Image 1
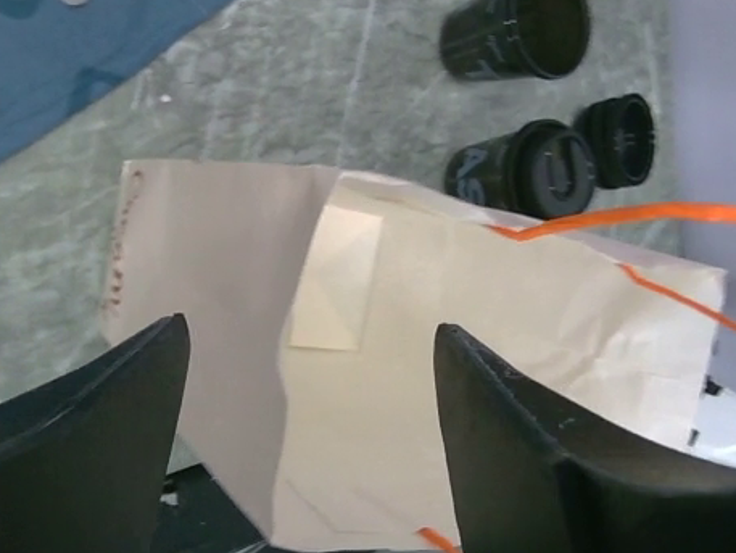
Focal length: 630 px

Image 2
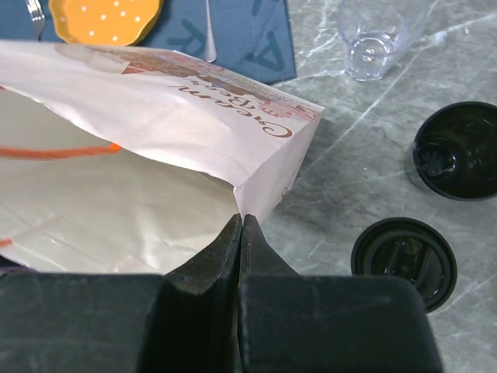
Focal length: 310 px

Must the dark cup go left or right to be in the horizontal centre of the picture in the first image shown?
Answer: Left.
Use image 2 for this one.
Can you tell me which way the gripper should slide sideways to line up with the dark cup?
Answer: Right.
